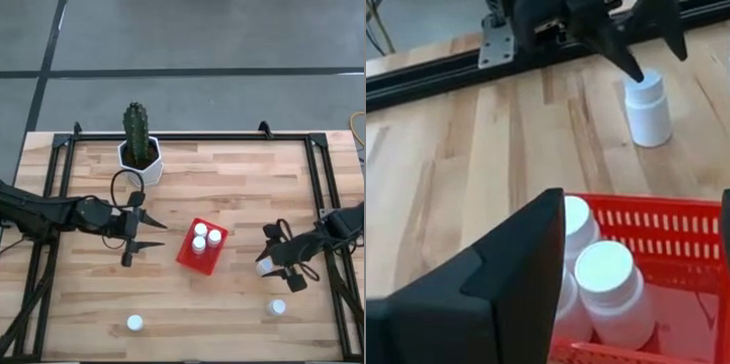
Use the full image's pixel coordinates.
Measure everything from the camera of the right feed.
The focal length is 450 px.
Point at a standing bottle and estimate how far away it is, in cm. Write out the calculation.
Position in the image: (647, 108)
Opposite edges: (625, 112), (668, 105)
Apparent span = sqrt((668 - 625)**2 + (112 - 105)**2) = 44 px
True span ~ 4.7 cm
Distance from the camera = focal length * true span / apparent span = 450 * 4.7 / 44 = 48.1 cm
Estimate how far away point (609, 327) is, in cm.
28.9
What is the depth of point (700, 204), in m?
0.334
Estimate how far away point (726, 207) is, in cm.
10.2
